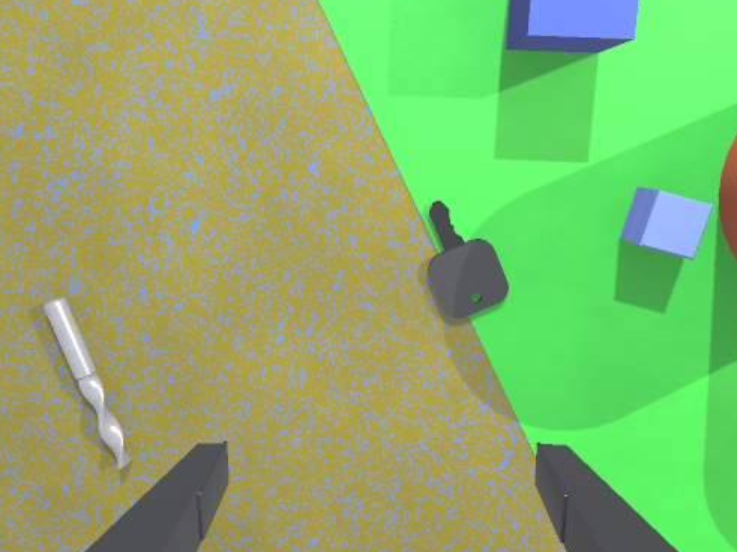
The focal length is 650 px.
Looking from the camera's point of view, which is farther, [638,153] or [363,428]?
[363,428]

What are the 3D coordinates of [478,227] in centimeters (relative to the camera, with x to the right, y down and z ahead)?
(4.3, -1.9, 25.2)

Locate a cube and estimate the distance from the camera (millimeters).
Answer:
[665,222], 230 millimeters

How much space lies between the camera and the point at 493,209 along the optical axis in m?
0.250

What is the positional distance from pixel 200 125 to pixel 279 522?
16.8cm

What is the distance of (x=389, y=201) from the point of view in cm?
25.0

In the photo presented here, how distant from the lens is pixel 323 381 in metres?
0.266

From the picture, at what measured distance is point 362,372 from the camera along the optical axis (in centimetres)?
26.5

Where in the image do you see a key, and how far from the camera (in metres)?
(464,269), 0.252 metres

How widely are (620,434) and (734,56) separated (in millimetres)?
153

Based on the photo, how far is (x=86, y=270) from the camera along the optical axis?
0.842ft

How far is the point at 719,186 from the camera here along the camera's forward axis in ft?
0.813

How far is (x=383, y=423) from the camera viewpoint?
0.883ft

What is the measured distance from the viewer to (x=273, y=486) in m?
0.275

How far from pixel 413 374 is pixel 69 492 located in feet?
0.507

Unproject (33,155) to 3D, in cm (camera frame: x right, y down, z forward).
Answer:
(-12.8, -4.6, 24.8)

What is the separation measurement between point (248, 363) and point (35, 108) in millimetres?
126
